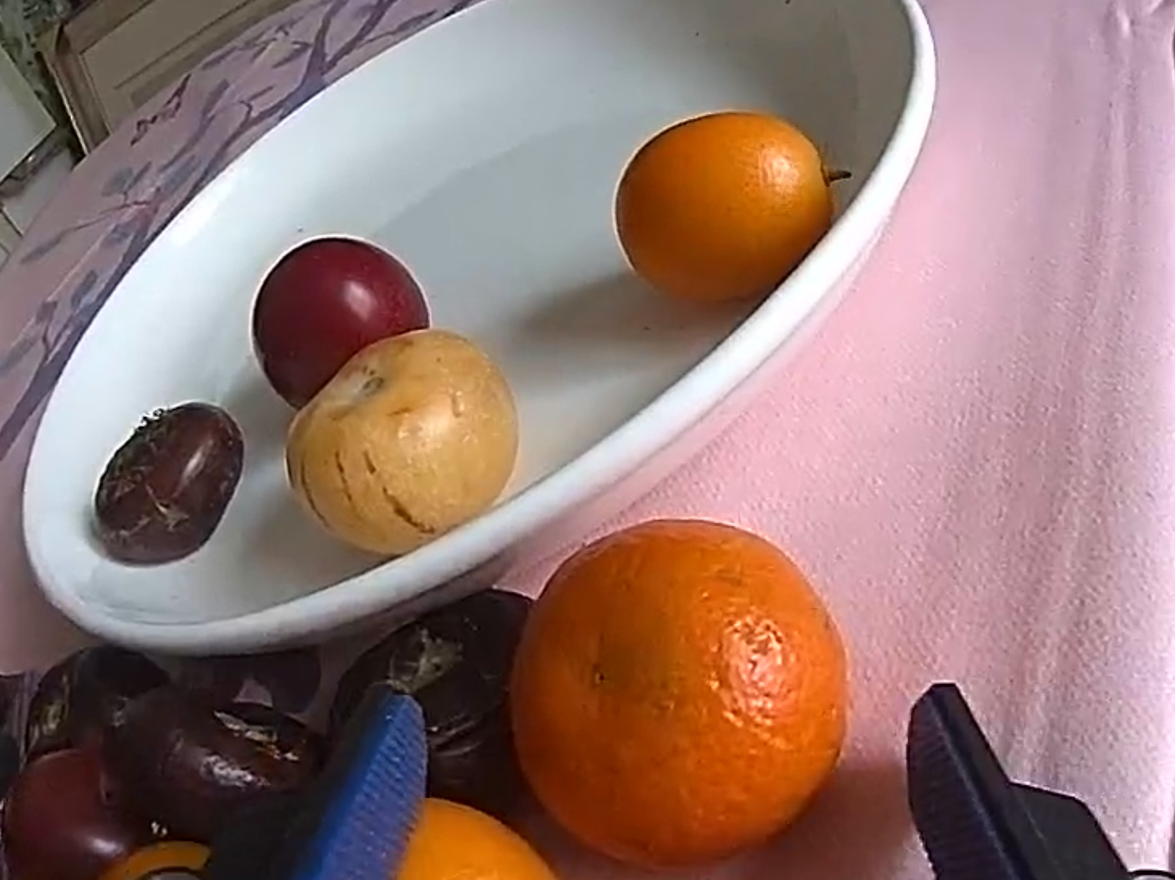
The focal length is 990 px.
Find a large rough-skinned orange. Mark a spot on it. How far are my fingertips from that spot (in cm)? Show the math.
Where the fingertips would meet: pixel (678, 726), depth ≈ 12.9 cm
Large rough-skinned orange: pixel (676, 674), depth ≈ 11.3 cm
Forward = object depth − fingertip depth = 11.3 − 12.9 = -1.6 cm
Right of the fingertips ≈ 0.0 cm
Down from the fingertips ≈ -1.1 cm
Total distance = √(forward² + right² + down²) = √((-1.6)² + 0.0² + (-1.1)²) = 1.9 cm
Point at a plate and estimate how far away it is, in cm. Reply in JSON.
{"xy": [480, 152], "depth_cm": 30.2}
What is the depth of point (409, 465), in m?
0.162
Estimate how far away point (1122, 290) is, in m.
0.165
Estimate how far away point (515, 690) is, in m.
0.126
